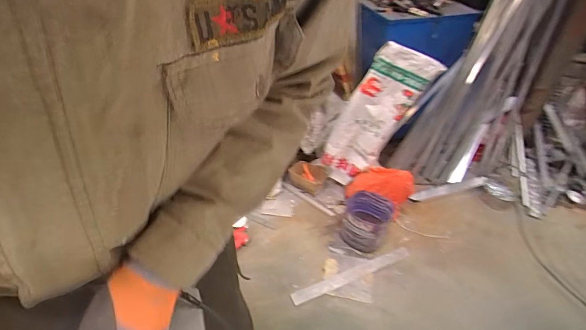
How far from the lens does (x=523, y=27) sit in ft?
5.049

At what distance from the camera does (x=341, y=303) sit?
4.376 feet

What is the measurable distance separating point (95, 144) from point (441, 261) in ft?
5.029

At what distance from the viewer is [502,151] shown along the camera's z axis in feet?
5.762

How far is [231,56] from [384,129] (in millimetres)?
1389

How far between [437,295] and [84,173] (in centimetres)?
146.4

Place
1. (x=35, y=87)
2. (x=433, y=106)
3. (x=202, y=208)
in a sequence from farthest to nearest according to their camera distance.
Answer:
(x=433, y=106), (x=202, y=208), (x=35, y=87)

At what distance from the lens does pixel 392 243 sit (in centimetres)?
146.0

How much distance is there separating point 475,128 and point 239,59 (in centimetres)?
173.3

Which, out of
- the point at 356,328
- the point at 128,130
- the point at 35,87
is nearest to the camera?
the point at 35,87

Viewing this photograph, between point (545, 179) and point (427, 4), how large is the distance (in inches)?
41.50

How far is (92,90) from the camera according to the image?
7.04 inches

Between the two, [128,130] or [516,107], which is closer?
[128,130]

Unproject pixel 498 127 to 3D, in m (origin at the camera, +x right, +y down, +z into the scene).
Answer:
(1.043, -0.189, 1.750)

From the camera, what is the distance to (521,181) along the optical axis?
5.615ft

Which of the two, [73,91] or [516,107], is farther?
[516,107]

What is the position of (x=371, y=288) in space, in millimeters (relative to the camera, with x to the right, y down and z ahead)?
(296, 469, 1306)

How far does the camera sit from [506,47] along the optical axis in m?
1.551

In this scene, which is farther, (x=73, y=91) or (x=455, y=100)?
(x=455, y=100)

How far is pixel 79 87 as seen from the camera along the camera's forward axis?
17.5cm

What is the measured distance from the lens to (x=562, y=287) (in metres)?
1.338

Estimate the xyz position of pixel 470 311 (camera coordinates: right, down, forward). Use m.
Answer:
(0.708, 0.585, 1.372)

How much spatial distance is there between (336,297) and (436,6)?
1337 mm
